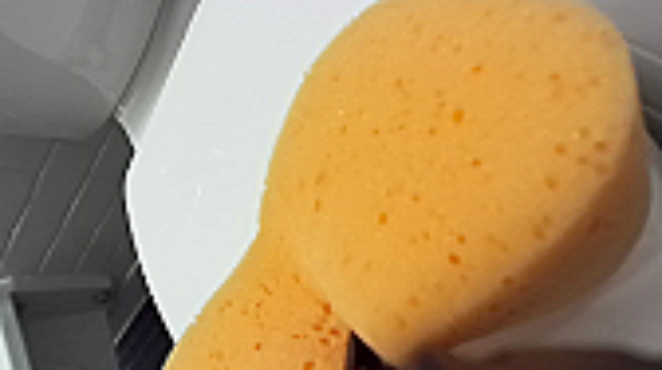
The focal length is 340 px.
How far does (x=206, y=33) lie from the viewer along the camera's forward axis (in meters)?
0.327

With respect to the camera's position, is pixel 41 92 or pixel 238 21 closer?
pixel 238 21

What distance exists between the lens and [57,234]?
78.1cm

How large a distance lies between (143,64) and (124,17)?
0.196 ft

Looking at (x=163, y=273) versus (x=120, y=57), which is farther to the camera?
(x=120, y=57)

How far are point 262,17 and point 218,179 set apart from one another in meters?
0.144

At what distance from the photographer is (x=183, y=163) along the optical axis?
334mm

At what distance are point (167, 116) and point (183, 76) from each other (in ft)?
0.143

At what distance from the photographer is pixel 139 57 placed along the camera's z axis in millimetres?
438

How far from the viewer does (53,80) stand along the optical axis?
0.404 meters

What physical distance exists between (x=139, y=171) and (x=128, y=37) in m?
0.177

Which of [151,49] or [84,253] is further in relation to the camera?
[84,253]

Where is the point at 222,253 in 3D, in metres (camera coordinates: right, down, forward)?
(-0.085, 0.057, 0.297)

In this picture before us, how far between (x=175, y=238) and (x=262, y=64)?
0.181 meters

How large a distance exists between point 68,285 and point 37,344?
6.12 inches

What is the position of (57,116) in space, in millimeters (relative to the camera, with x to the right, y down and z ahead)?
(-338, -92, 437)

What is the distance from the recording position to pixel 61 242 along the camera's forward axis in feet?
2.633

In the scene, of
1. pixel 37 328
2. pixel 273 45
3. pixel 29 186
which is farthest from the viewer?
pixel 37 328

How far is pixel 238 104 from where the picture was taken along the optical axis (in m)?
0.301

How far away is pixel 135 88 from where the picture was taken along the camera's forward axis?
1.494 feet

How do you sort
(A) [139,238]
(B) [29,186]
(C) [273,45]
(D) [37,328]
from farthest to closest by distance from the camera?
1. (D) [37,328]
2. (B) [29,186]
3. (A) [139,238]
4. (C) [273,45]

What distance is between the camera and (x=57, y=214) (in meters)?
0.746

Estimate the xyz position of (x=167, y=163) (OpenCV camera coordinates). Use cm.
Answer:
(-15.5, -2.5, 34.7)
